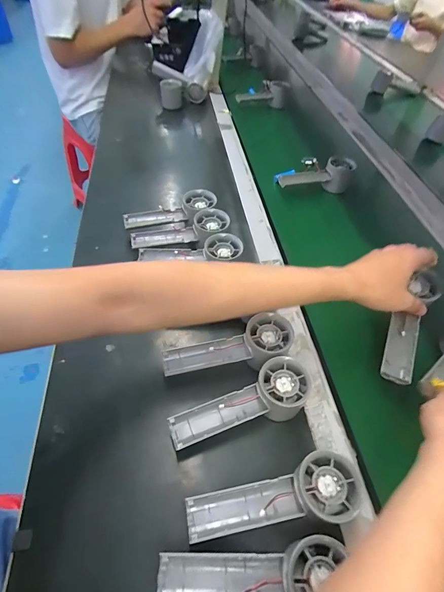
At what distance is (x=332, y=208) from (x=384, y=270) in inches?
16.20

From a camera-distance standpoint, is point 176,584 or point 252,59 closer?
point 176,584

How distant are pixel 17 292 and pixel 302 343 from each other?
1.114 ft

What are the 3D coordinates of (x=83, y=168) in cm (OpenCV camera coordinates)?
(-61.6, -56.7, 142.6)

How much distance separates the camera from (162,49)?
0.900 meters

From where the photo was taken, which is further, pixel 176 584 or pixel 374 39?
pixel 374 39

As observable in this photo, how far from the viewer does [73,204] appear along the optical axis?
1592mm

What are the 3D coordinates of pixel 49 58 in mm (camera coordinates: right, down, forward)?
(-541, -746, 1006)

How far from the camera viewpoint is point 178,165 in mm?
836

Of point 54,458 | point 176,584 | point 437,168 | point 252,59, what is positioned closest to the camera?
point 176,584

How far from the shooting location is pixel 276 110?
3.028 ft

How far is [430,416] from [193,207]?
43.2cm

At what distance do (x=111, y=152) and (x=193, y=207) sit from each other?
0.380m

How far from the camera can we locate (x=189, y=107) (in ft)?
2.823

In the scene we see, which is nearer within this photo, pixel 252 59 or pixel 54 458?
pixel 54 458

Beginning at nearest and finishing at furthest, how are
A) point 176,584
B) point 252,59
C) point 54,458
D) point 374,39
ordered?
1. point 176,584
2. point 54,458
3. point 252,59
4. point 374,39

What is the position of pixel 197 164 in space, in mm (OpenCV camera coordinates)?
(-61, -331, 808)

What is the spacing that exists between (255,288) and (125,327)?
134 mm

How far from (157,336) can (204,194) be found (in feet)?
0.863

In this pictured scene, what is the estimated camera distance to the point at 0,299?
0.229 m

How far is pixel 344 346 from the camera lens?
43.2 cm

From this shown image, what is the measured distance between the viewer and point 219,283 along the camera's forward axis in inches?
12.27

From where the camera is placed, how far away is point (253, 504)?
30.0cm
